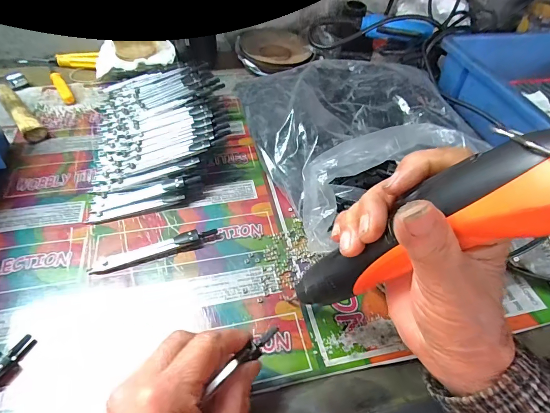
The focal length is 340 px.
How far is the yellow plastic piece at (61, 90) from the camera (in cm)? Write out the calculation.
Edges: (52, 71), (72, 104)
True size ≈ 5.5 cm
Size in the image = √((72 − 52)² + (104 − 71)²) = 39 px
Depth = focal length × true size / size in the image = 340 × 5.5 / 39 = 47.9 cm
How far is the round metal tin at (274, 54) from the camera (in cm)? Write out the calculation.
Edges: (237, 57), (305, 40)
True size ≈ 11.7 cm
Size in the image = √((305 − 237)² + (57 − 40)²) = 70 px
Depth = focal length × true size / size in the image = 340 × 11.7 / 70 = 56.8 cm
